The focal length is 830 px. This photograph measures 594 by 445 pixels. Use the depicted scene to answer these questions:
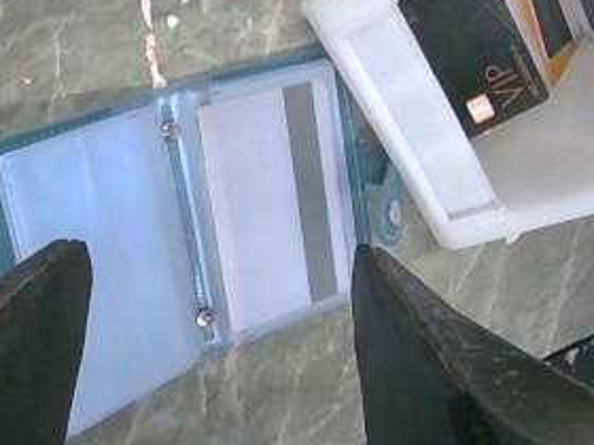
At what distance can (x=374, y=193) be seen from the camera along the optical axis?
1.118ft

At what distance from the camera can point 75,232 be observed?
257mm

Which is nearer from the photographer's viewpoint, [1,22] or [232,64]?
[1,22]

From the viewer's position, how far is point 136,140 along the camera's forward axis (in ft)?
0.886

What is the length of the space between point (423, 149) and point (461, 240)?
4.2 cm

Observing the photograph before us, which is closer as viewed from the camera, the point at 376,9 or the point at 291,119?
the point at 376,9

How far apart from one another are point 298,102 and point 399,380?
0.205 metres

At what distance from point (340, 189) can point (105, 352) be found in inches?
4.30

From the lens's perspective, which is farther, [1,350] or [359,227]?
[359,227]

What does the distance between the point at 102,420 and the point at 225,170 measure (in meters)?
0.100

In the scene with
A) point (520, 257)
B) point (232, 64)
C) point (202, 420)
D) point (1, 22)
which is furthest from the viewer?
point (520, 257)

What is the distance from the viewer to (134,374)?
282mm

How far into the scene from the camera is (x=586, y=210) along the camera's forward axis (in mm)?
305

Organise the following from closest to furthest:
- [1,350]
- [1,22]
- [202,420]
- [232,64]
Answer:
[1,350]
[1,22]
[232,64]
[202,420]

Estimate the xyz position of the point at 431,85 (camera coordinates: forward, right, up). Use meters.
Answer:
(0.290, 0.047, 0.048)

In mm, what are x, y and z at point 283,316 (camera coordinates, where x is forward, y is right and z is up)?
(320, -6, -35)

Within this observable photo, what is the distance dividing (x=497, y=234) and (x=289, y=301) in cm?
8.3

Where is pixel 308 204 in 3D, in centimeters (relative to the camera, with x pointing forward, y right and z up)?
(31.6, 0.4, 0.7)

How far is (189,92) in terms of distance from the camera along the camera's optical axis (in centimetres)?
28.3

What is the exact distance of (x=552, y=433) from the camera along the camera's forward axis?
0.072 metres

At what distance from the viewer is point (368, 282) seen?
0.449 ft

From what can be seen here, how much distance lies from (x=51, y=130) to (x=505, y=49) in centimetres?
18.2

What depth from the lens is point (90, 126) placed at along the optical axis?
0.258 metres
